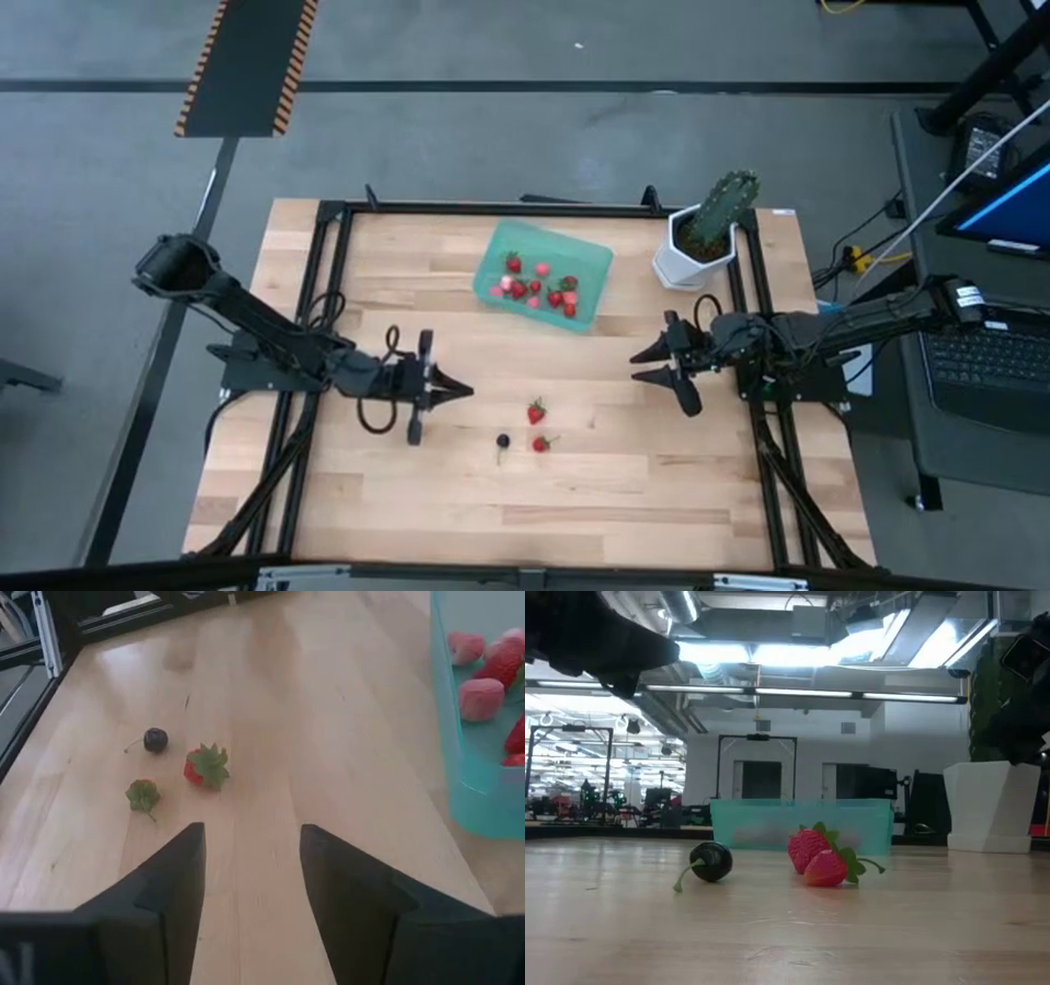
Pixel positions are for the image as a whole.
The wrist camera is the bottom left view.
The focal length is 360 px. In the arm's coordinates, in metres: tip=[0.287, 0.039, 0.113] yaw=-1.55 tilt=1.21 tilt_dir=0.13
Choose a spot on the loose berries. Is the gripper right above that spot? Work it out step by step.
Loose berries: at (203, 769)
Going straight down, the gripper lands at: (305, 984)
Error right in the image ≈ -0.052 m
Error up in the image ≈ 0.158 m
Image right, in the arm's axes = (cos(yaw), sin(yaw)) = (cos(-1.55), sin(-1.55)) = (0.021, -1.000)
Image up, in the arm's axes = (-sin(yaw), cos(yaw)) = (1.000, 0.021)
Move = error right * image right + error up * image up = -0.052 * (0.021, -1.000) + 0.158 * (1.000, 0.021) = (0.157, 0.055) m
Target = tip + move = (0.287, 0.039) + (0.157, 0.055) = (0.444, 0.094) m
Distance to move = sqrt(0.157^2 + 0.055^2) = 0.166 m
Lined up (within 0.02 m)? 0.166 >= 0.02, so no
